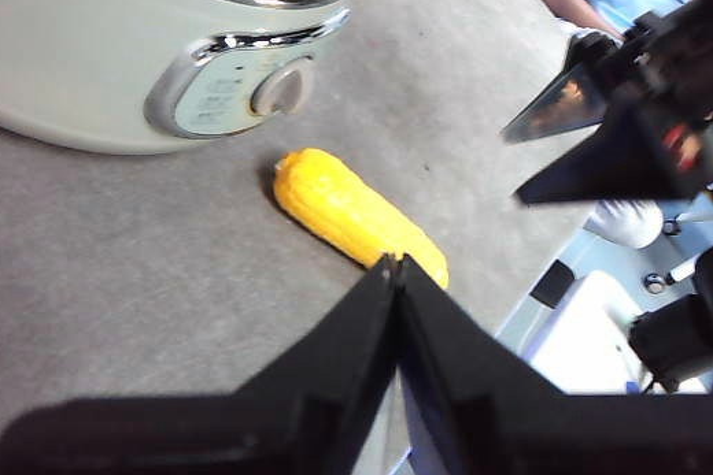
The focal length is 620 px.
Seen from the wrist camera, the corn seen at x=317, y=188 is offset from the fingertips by 4.8 cm to the left.
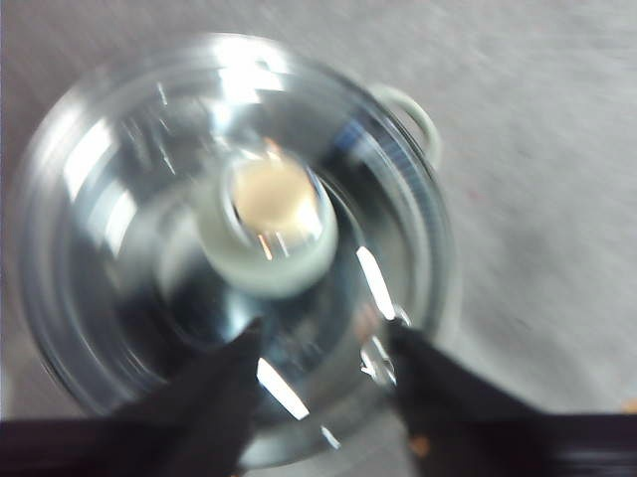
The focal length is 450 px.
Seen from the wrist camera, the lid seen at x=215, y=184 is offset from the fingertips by 5.4 cm to the left.
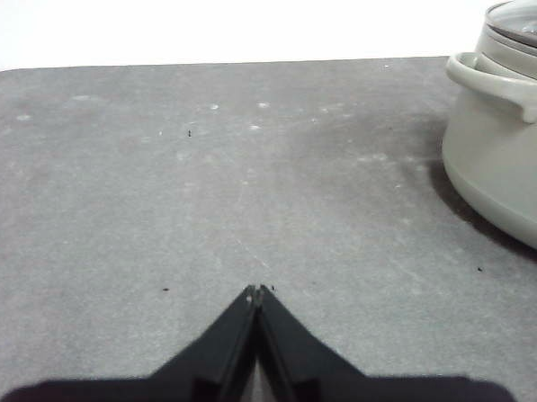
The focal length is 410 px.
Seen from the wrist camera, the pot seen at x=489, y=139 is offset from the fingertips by 16.1 cm to the right.
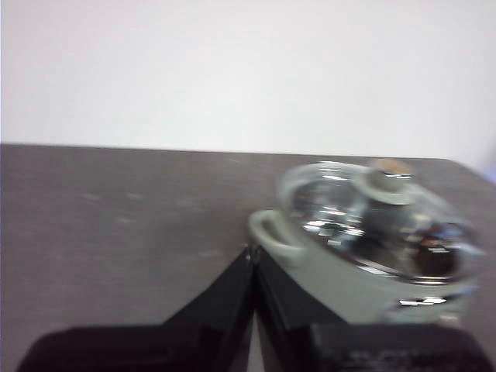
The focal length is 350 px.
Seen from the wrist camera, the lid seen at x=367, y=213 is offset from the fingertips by 13.9 cm to the right.
